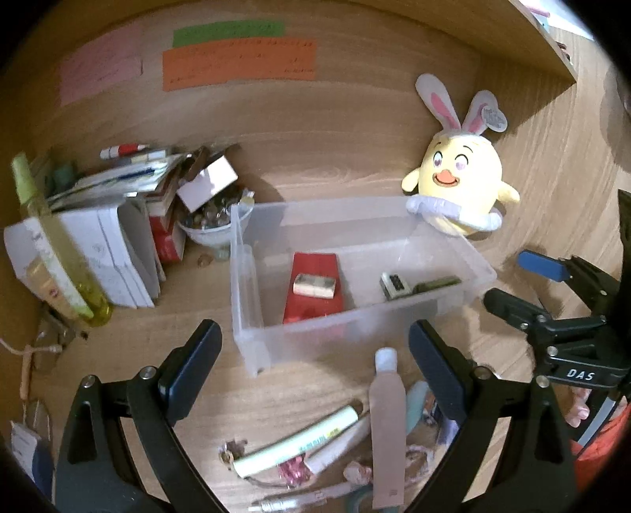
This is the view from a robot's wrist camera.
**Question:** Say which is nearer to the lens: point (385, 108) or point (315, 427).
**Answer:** point (315, 427)

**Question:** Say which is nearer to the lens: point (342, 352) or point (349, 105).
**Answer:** point (342, 352)

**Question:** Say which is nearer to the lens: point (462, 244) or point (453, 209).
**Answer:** point (462, 244)

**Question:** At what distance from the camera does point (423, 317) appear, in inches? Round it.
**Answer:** 9

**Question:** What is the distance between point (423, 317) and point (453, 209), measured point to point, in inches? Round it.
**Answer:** 7

